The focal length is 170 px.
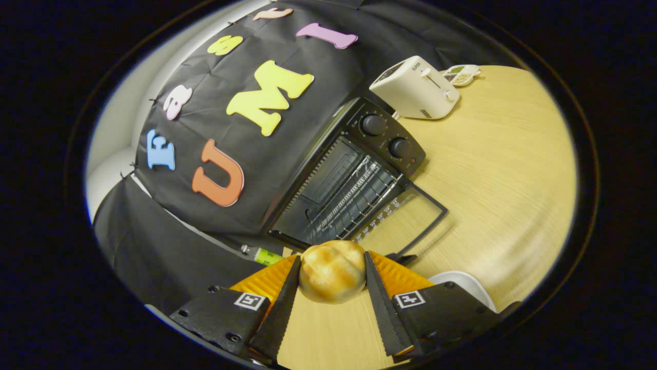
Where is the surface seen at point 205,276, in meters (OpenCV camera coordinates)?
(-0.611, 0.465, 0.526)

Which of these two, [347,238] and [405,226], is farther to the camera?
[347,238]

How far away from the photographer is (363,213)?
337 millimetres

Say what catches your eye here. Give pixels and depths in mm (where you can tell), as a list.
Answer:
- golden-brown bread roll (332, 271): 116 mm
- black toaster oven (354, 180)
- green-labelled tube (264, 254): 490 mm
- wooden table (493, 169)
- white pop-up toaster (418, 89): 232 mm

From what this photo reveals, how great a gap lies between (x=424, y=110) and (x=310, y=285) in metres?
0.41

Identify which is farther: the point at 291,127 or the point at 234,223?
the point at 234,223

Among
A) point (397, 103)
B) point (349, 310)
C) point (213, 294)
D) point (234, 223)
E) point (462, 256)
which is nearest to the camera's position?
point (213, 294)

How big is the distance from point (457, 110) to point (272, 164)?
26.38 inches

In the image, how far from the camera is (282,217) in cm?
32.6

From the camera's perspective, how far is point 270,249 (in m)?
0.83

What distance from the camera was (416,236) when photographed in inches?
9.33

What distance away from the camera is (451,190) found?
22.4 centimetres

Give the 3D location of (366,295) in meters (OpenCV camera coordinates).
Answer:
(0.059, 0.209, 0.238)

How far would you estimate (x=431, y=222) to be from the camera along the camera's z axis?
226 millimetres

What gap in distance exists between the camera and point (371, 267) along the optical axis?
0.11 meters

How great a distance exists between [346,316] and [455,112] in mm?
560

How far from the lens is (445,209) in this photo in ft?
0.69
